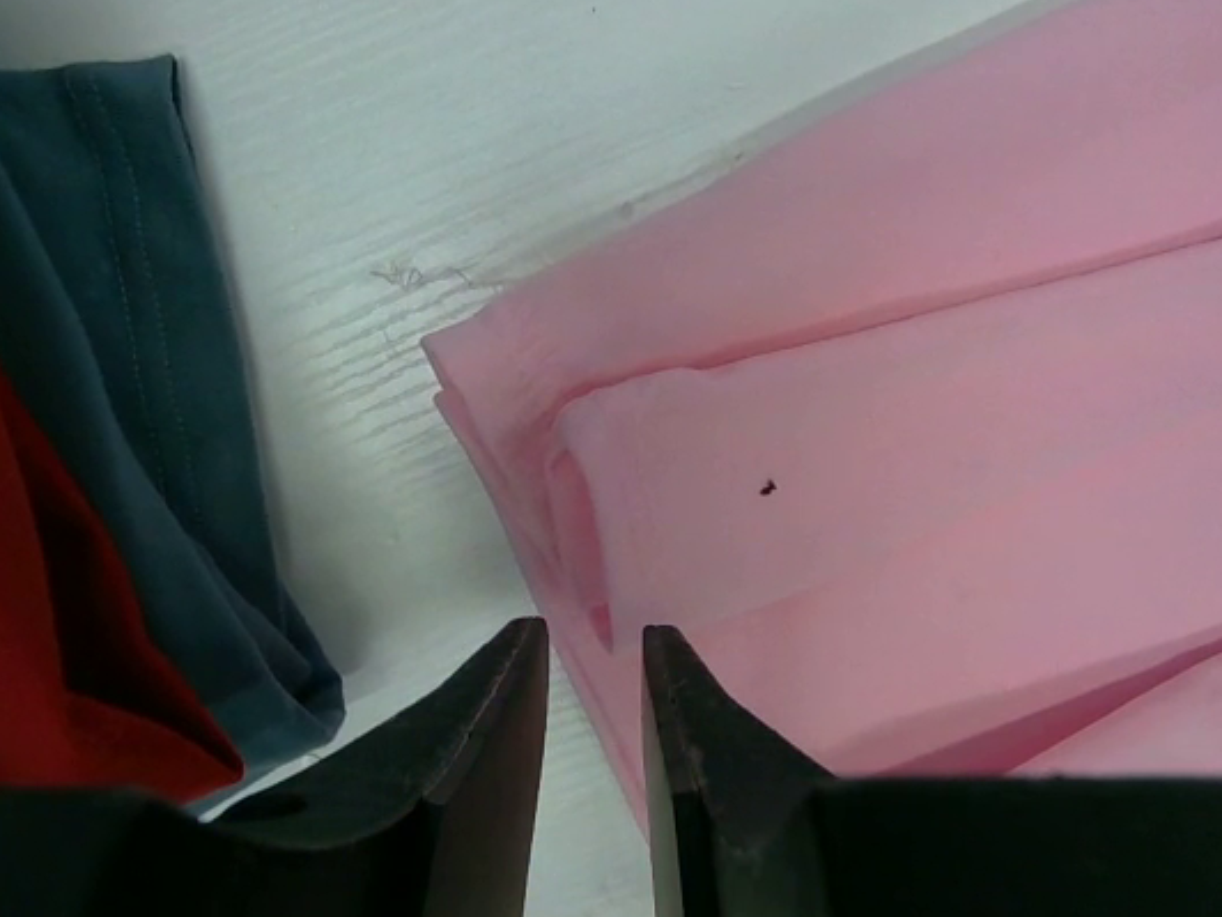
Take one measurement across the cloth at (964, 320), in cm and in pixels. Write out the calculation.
True span ≈ 15.9 cm
Opposite edges: (862, 101), (1138, 695)
Span in the image = √((1138 - 862)² + (695 - 101)²) = 655 px
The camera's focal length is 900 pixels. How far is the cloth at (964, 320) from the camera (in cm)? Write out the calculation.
Depth = focal length × true span / span in the image = 900 × 15.9 / 655 = 21.8 cm
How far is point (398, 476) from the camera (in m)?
0.205
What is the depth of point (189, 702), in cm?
15.8
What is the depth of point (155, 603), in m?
0.164
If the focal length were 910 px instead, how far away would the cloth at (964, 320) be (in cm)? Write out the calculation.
Depth = focal length × true span / span in the image = 910 × 15.9 / 655 = 22.1 cm
